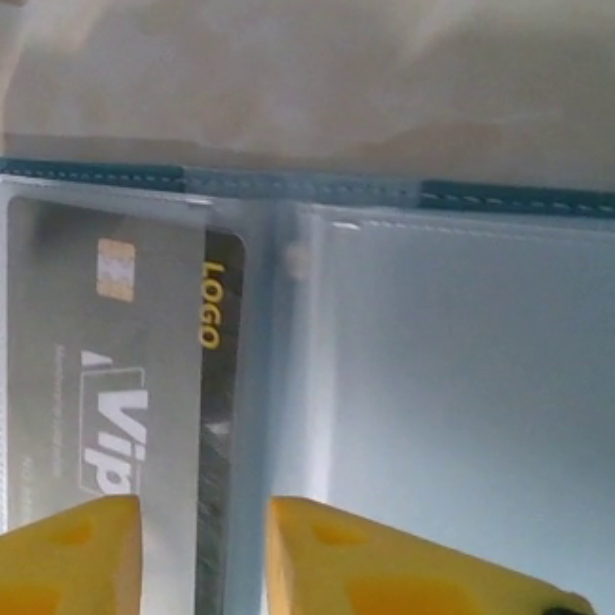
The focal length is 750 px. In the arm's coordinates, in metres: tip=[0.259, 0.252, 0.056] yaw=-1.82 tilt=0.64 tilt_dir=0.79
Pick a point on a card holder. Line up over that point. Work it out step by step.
Card holder: at (527, 390)
Spot straight below the gripper: (322, 438)
Offset right in the picture ~ 0.032 m
Offset up in the picture ~ 0.013 m
Picture right, in the arm's axes = (cos(yaw), sin(yaw)) = (cos(-1.82), sin(-1.82)) = (-0.247, -0.969)
Picture up, in the arm's axes = (-sin(yaw), cos(yaw)) = (0.969, -0.247)
Move = offset right * picture right + offset up * picture up = 0.032 * (-0.247, -0.969) + 0.013 * (0.969, -0.247) = (0.005, -0.034) m
Goal = tip + move = (0.259, 0.252) + (0.005, -0.034) = (0.264, 0.218) m
Distance to move = sqrt(0.005**2 + (-0.034)**2) = 0.034 m
Lined up to begin with (within 0.02 m)? 0.034 >= 0.02, so no
